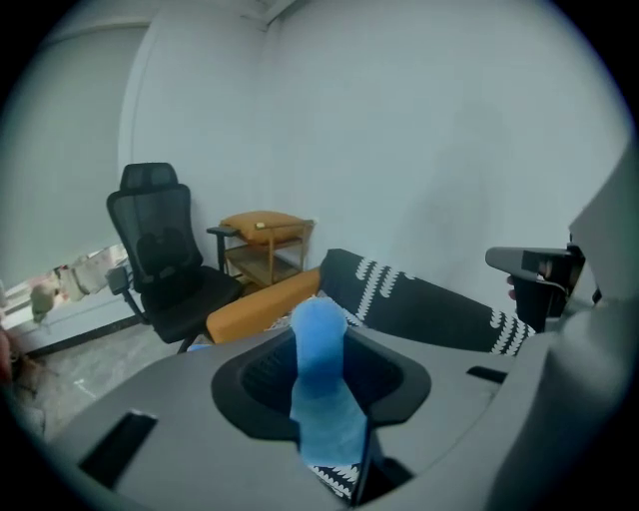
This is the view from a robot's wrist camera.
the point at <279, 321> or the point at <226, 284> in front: the point at <279, 321>
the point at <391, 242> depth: 0.633 m
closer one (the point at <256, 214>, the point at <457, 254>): the point at <457, 254>
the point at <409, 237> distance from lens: 0.574 m
